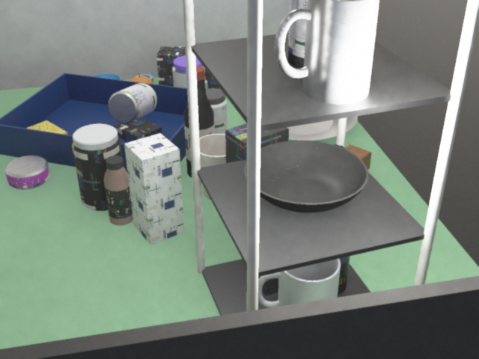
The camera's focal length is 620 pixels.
Operator: Report the depth value at the bottle @ 117,191. Measure in centimeters. Round it. Use a full sentence.
Robot: In camera coordinates, the bottle @ 117,191 has a depth of 111cm.
Operator: What's the camera's distance to the box @ 155,188, in centimeters? Round it. Use a full sentence.
Robot: Measured from the camera, the box @ 155,188 is 105cm away.
Operator: Is the spot at pixel 58,183 in front of the spot at pixel 48,105, as seen from the camera?
Robot: Yes
Operator: How much distance separates the camera from the bowl @ 309,176, in centimeters? Round it. Use a full sentence.
Robot: The estimated depth of the bowl @ 309,176 from the camera is 91cm.
Operator: The can @ 132,103 — depth, in centimeters? Round it. Use a full sentence.
Robot: Relative to the camera, the can @ 132,103 sits at a depth of 138cm.
Operator: Find the difference in distance from the camera, the spot at pixel 160,224 versus the spot at pixel 328,200. Measure in centimeters. Round it. Use a full sentence.
Robot: In this image, the spot at pixel 160,224 is behind the spot at pixel 328,200 by roughly 24cm.
Operator: What's the z-distance of the spot at pixel 243,271 from the camera, in centimeters? Round it. Use a full sentence.
Robot: The distance from the camera to the spot at pixel 243,271 is 103cm.
Operator: the depth at the spot at pixel 177,132, in centimeters? Round it. Use a full sentence.
Robot: The camera sees the spot at pixel 177,132 at a depth of 131cm.
